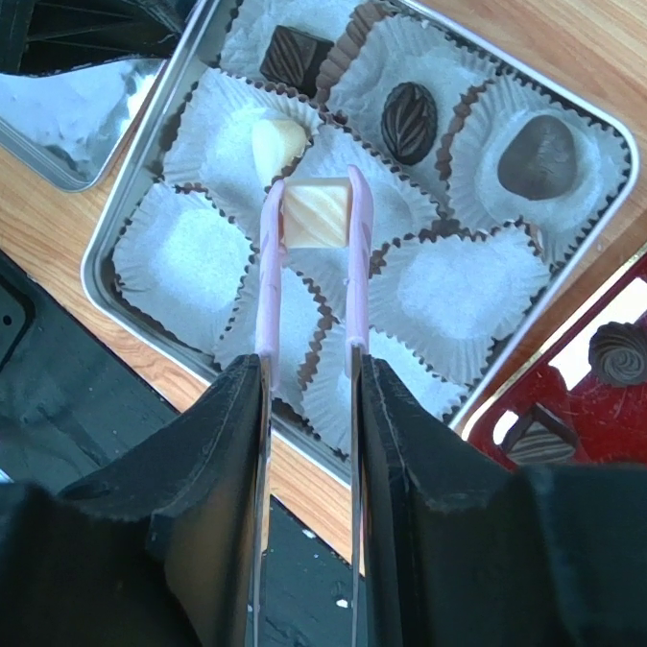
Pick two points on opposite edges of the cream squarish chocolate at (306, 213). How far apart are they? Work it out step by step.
Physical span ≈ 1.8 cm
Endpoints: (282, 213), (348, 213)
Span in the image = 348 − 282 = 66 px
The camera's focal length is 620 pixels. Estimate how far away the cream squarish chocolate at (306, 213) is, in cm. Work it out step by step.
Distance from the camera = focal length × physical span / span in the image = 620 × 1.8 / 66 = 16.9 cm
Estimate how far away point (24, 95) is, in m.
0.350
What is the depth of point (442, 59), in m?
0.275
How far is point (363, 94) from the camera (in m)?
0.282
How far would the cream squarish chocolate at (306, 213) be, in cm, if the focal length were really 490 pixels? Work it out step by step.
Distance from the camera = focal length × physical span / span in the image = 490 × 1.8 / 66 = 13.4 cm
